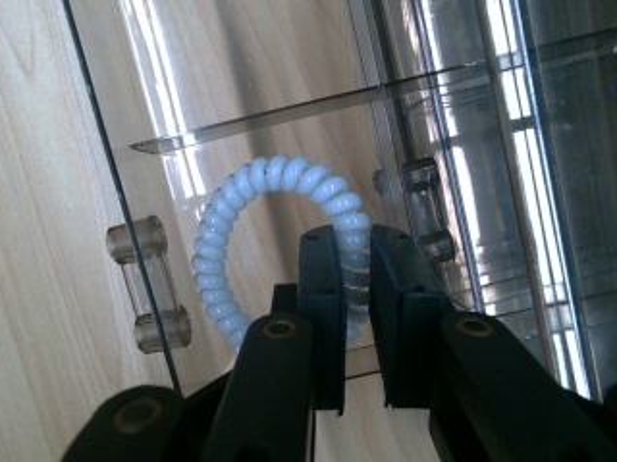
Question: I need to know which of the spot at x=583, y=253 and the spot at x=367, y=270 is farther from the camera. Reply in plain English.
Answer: Measured from the camera, the farther of the spot at x=583, y=253 and the spot at x=367, y=270 is the spot at x=583, y=253.

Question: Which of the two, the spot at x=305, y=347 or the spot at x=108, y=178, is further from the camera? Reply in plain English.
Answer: Comparing the spot at x=108, y=178 and the spot at x=305, y=347, the more distant object is the spot at x=108, y=178.

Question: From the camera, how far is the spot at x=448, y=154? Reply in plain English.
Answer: The spot at x=448, y=154 has a depth from the camera of 19.2 cm.

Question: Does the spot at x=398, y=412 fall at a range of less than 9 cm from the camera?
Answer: no

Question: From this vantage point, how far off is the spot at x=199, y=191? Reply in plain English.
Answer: The picture puts the spot at x=199, y=191 at a depth of 18.8 cm.

